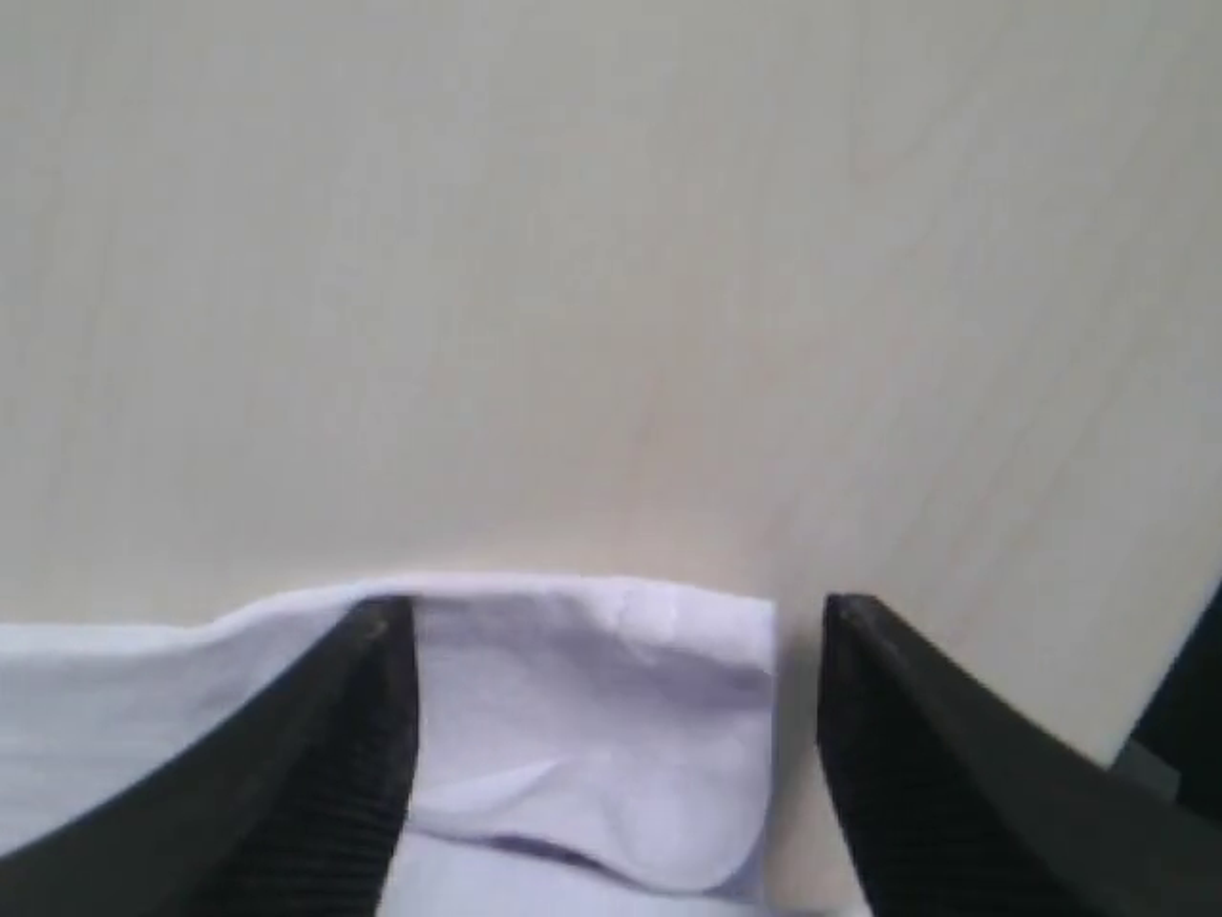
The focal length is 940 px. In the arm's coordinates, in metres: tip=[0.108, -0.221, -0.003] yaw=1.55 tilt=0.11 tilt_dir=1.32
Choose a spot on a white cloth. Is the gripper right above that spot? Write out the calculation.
White cloth: pixel (596, 711)
Going straight down, the gripper lands at: (617, 650)
Error right in the image ≈ -0.003 m
Error up in the image ≈ -0.012 m
Image right, in the arm's axes = (cos(yaw), sin(yaw)) = (cos(1.55), sin(1.55)) = (0.021, 1.000)
Image up, in the arm's axes = (-sin(yaw), cos(yaw)) = (-1.000, 0.021)
Move = error right * image right + error up * image up = -0.003 * (0.021, 1.000) + (-0.012) * (-1.000, 0.021) = (0.012, -0.003) m
Target = tip + move = (0.108, -0.221) + (0.012, -0.003) = (0.120, -0.224) m
Distance to move = sqrt(0.012^2 + (-0.003)^2) = 0.012 m
Lined up (within 0.02 m)? 0.012 < 0.02, so yes
